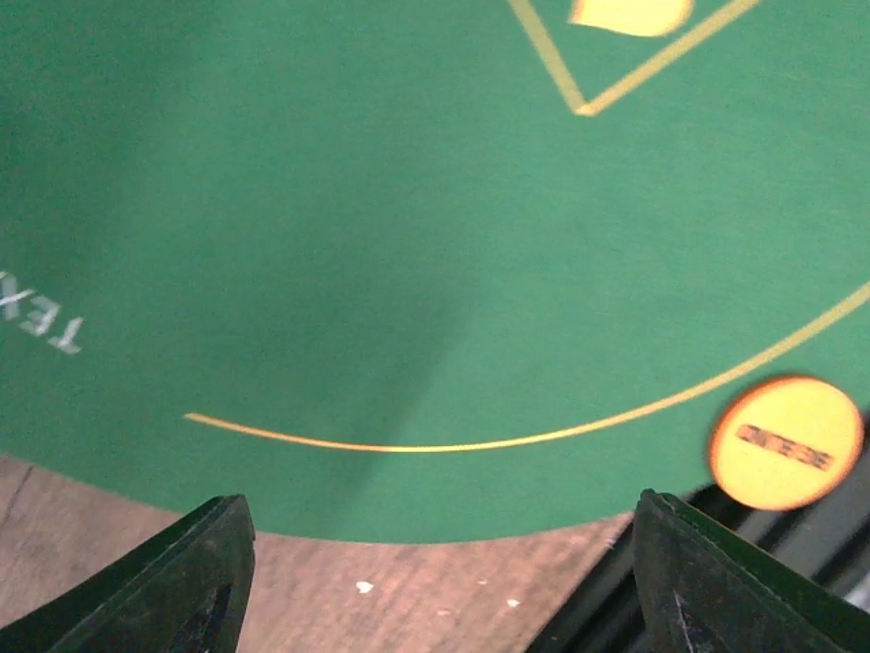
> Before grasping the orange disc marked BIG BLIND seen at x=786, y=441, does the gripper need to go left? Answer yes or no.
no
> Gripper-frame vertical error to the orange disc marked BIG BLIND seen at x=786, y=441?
down: 3.5 centimetres
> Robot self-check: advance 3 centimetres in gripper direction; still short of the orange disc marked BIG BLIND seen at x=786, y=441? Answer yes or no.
yes
